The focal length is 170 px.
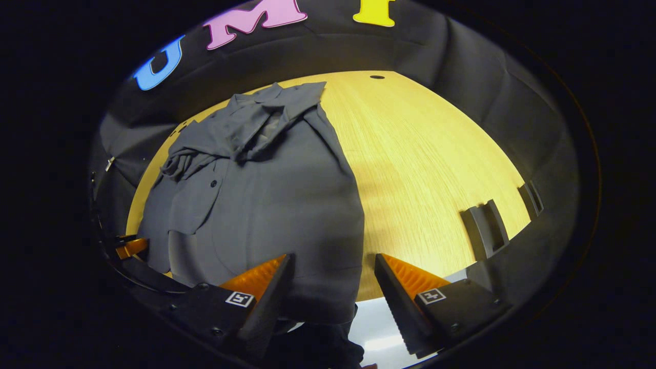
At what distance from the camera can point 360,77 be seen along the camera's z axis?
1.472 ft

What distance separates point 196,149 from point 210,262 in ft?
0.754

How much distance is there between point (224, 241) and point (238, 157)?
0.124 m

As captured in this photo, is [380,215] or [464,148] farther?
[464,148]

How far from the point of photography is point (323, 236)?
0.503ft

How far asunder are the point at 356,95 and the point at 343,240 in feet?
1.226

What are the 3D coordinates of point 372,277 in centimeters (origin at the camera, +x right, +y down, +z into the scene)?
(4.1, 9.5, 13.0)

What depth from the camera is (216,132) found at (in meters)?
0.242

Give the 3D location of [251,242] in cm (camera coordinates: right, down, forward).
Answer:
(-8.3, 6.6, 15.4)

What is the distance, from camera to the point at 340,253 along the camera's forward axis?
0.143 meters

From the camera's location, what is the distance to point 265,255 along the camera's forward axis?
145 millimetres

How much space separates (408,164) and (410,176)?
0.022 meters

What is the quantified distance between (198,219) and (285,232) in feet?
0.464

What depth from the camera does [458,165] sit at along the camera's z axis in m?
0.188

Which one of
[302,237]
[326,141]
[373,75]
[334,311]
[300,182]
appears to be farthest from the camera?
[373,75]

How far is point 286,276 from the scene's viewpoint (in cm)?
11.5

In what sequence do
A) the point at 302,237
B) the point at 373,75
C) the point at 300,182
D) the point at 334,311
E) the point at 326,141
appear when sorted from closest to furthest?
the point at 334,311, the point at 302,237, the point at 300,182, the point at 326,141, the point at 373,75

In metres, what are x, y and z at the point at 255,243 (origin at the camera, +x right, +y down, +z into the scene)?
(-0.077, 0.066, 0.153)

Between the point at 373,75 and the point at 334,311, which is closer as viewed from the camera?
the point at 334,311

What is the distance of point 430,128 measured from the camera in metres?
0.241

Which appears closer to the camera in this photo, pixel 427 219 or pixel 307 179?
pixel 427 219

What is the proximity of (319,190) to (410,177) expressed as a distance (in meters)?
0.115

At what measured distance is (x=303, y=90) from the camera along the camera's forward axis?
1.193ft
